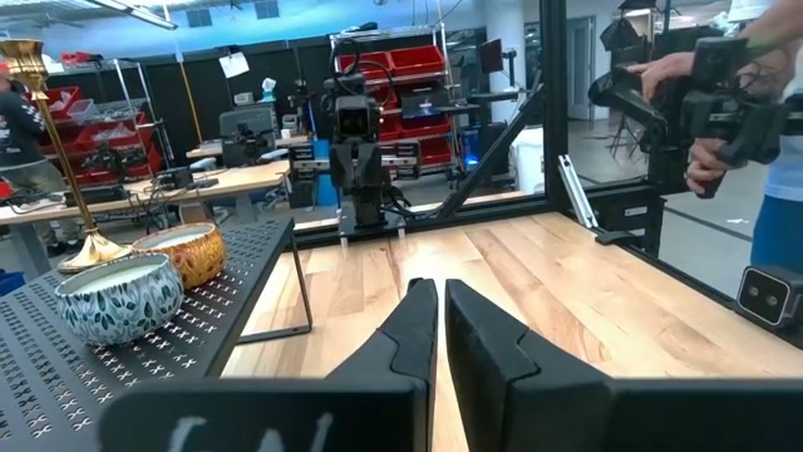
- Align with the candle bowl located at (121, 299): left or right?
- left
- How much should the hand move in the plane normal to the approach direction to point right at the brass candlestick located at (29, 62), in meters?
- left 0.321 meters, up 0.072 meters
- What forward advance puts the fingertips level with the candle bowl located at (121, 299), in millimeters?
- 97 millimeters
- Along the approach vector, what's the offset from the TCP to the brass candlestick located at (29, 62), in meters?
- 0.263 meters
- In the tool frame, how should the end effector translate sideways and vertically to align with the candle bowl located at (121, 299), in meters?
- left 0.166 meters, down 0.055 meters
